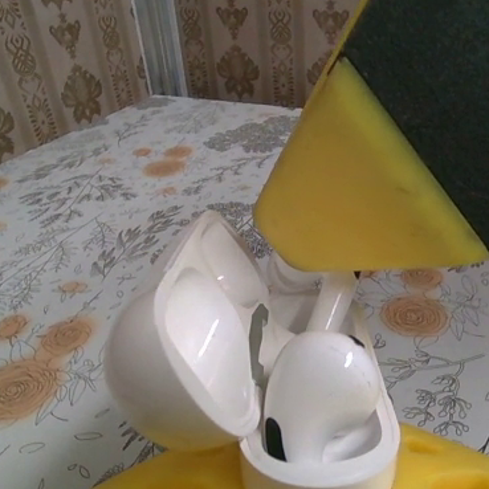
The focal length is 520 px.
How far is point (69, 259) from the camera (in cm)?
36.8
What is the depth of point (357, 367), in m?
0.07
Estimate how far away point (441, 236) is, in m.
0.07
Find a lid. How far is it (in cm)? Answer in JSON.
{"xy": [178, 347], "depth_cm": 6.0}
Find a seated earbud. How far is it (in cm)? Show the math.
Position in the image: (322, 392)
Opposite edges: (265, 396), (379, 396)
Apparent size = 379 - 265 = 114 px
True size ~ 1.5 cm
Depth = focal length * true size / apparent size = 520 * 1.5 / 114 = 6.8 cm
